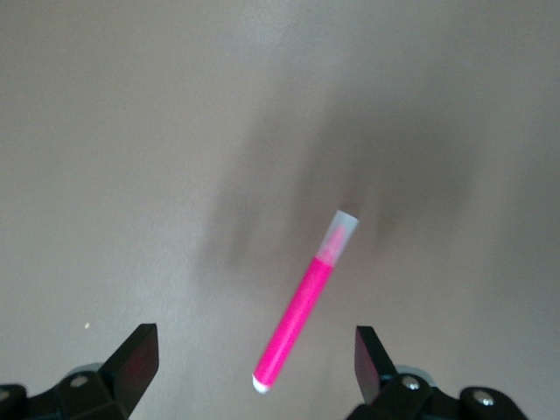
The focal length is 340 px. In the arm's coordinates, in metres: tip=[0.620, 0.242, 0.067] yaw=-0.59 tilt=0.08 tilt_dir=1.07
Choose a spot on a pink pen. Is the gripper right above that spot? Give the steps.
Pink pen: at (306, 302)
Going straight down, the gripper lands at: (266, 292)
Offset right in the picture ≈ 0.027 m
Offset up in the picture ≈ -0.006 m
Picture right, in the arm's axes = (cos(yaw), sin(yaw)) = (cos(-0.59), sin(-0.59)) = (0.831, -0.556)
Picture up, in the arm's axes = (-sin(yaw), cos(yaw)) = (0.556, 0.831)
Move = offset right × picture right + offset up × picture up = 0.027 × (0.831, -0.556) + (-0.006) × (0.556, 0.831) = (0.019, -0.020) m
New position = tip + move = (0.620, 0.242) + (0.019, -0.020) = (0.639, 0.222) m
Distance to move = √(0.019² + (-0.020)²) = 0.028 m
Lined up (within 0.02 m)? 0.028 ≥ 0.02, so no
